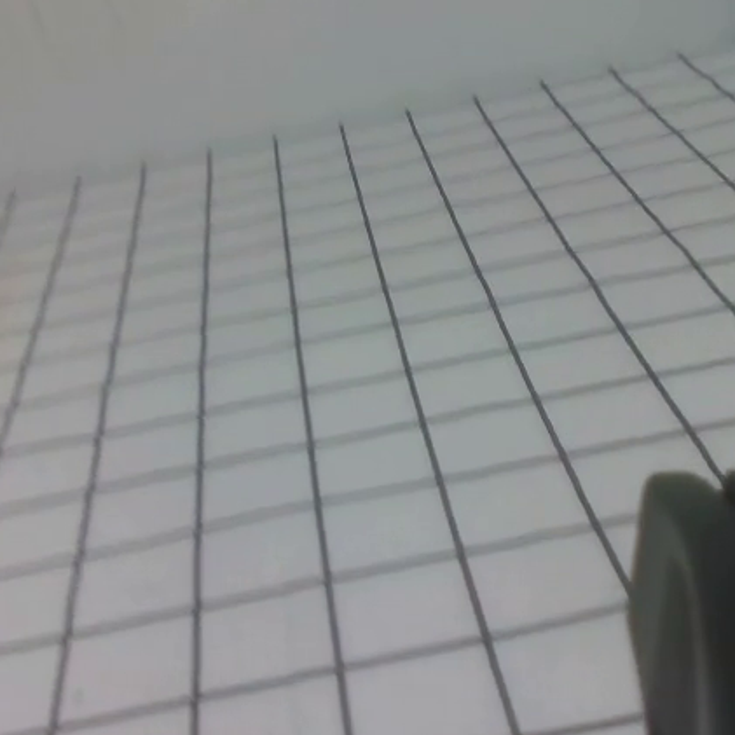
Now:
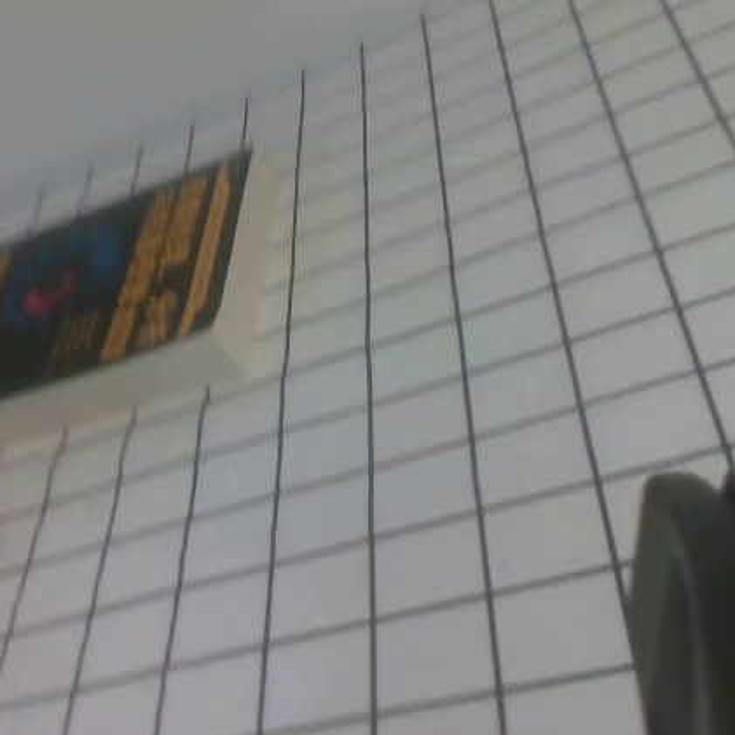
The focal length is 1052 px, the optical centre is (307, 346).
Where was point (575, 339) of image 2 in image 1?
[209, 464]
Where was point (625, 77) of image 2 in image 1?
[314, 243]
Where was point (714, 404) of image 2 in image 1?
[330, 541]
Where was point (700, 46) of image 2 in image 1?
[384, 227]
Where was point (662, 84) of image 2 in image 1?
[344, 253]
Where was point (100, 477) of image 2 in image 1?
out of view
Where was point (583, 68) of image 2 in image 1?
[278, 230]
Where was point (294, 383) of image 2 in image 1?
out of view
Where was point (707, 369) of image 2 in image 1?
[330, 507]
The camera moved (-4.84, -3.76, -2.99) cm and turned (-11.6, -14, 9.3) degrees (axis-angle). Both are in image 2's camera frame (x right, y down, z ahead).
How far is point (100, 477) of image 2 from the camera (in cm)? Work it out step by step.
Same point in image 1: out of view, so can't triangulate
Depth by eye ≈ 55.3 cm
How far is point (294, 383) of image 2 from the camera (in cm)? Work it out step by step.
Same point in image 1: out of view, so can't triangulate
Depth by eye ≈ 53.0 cm
